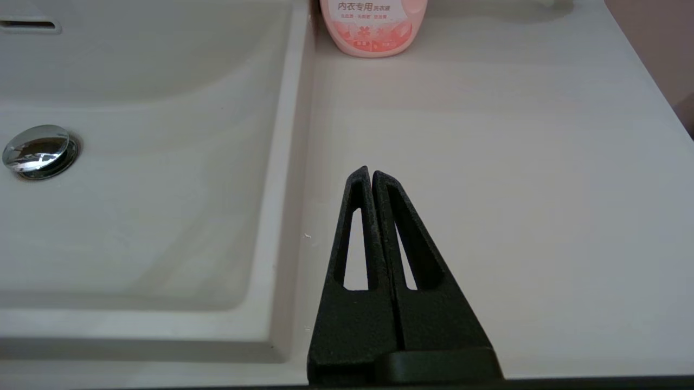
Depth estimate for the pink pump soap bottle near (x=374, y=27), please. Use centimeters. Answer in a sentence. From the lens, the pink pump soap bottle near (x=374, y=27) is about 35.4 cm away.
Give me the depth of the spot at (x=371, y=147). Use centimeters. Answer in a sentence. The spot at (x=371, y=147) lies at roughly 32.5 cm from the camera.
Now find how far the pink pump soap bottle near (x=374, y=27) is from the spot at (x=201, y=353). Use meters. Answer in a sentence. The direct distance between the spot at (x=201, y=353) and the pink pump soap bottle near (x=374, y=27) works out to 0.327 m.
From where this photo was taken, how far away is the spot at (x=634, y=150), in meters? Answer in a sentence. The spot at (x=634, y=150) appears at a camera distance of 0.324 m.
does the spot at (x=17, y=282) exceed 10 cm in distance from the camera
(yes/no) yes
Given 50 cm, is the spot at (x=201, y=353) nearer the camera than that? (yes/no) yes
